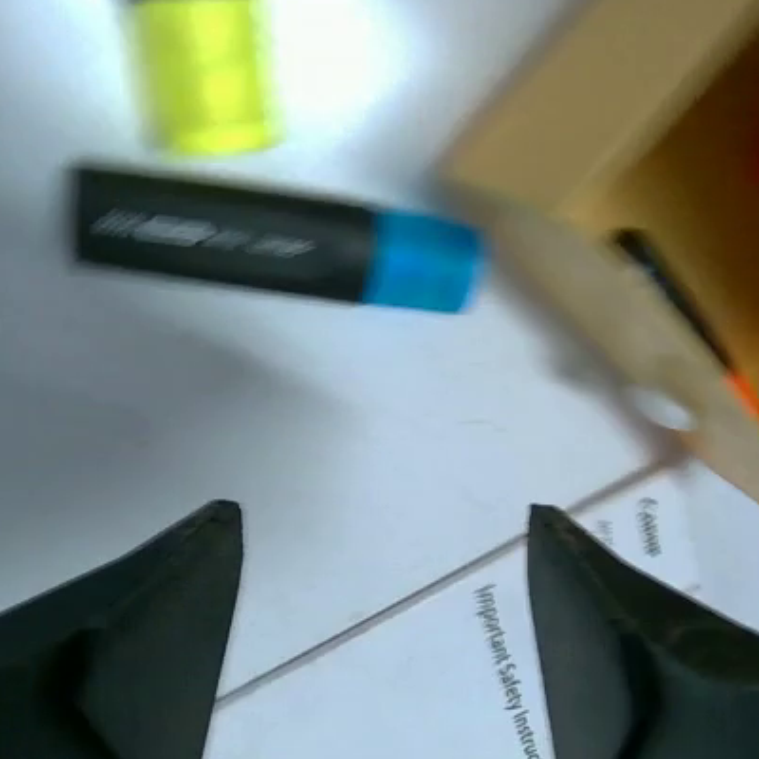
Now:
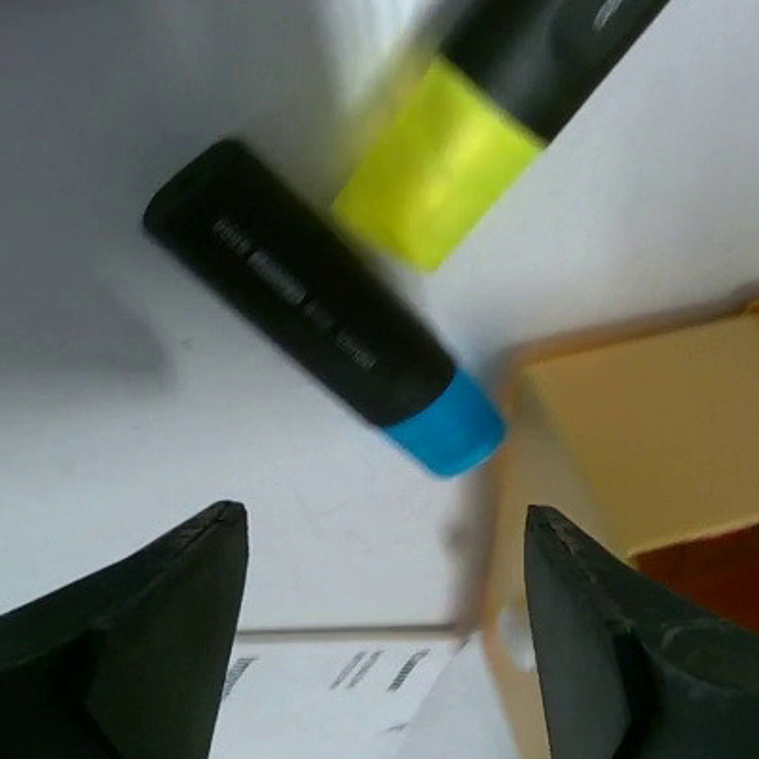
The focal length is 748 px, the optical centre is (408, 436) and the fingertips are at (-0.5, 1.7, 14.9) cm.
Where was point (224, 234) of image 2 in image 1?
[106, 226]
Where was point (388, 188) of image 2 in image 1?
[184, 113]
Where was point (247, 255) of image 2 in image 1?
[133, 229]
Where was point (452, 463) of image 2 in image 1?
[457, 291]
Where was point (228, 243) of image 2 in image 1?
[113, 232]
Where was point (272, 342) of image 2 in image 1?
[226, 285]
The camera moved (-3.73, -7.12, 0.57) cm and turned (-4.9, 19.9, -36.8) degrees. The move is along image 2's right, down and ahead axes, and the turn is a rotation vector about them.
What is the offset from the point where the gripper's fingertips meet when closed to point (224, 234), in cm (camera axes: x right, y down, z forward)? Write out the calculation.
Match in image 1: (106, 226)
Lens distortion: small
With the camera's turn undone = (106, 226) rotated by (4.9, -19.9, 36.8) degrees = (17, -156)
Shift in y = -156 − 234 = -390 px
Pixels from centre = -156 − 436 = -592 px
Depth = (focal length × move down − pixels from centre × move ahead) ÷ shift = (748 × (-7.12) − (-592) × 0.57) ÷ (-390) = (-5325.76 − (-337.44)) ÷ (-390) = -4988.32 ÷ (-390) = 12.8 cm
Right of the camera = (x − centre x) × depth ÷ focal length = (224 − 408) × 12.8 ÷ 748 = -3.1 cm
Down from the camera = (y − centre y) × depth ÷ focal length = (234 − 436) × 12.8 ÷ 748 = -3.5 cm
From the fingertips = (right, down, depth) − fingertips = (-3.1, -3.5, 12.8) − (-0.5, 1.7, 14.9) = (-2.6, -5.2, -2.1) cm
Is that point where the fingertips would close? no
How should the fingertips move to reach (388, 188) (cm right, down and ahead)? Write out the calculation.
Match in image 1: (184, 113)
Lens distortion: small
With the camera's turn undone = (184, 113) rotated by (4.9, -19.9, 36.8) degrees = (184, -182)
Shift in y = -182 − 188 = -370 px
Pixels from centre = -182 − 436 = -618 px
Depth = (focal length × move down − pixels from centre × move ahead) ÷ shift = (748 × (-7.12) − (-618) × 0.57) ÷ (-370) = (-5325.76 − (-352.26)) ÷ (-370) = -4973.5 ÷ (-370) = 13.4 cm
Right of the camera = (x − centre x) × depth ÷ focal length = (388 − 408) × 13.4 ÷ 748 = -0.4 cm
Down from the camera = (y − centre y) × depth ÷ focal length = (188 − 436) × 13.4 ÷ 748 = -4.4 cm
From the fingertips = (right, down, depth) − fingertips = (-0.4, -4.4, 13.4) − (-0.5, 1.7, 14.9) = (0.1, -6.1, -1.5) cm
Is that point where the fingertips would close? no
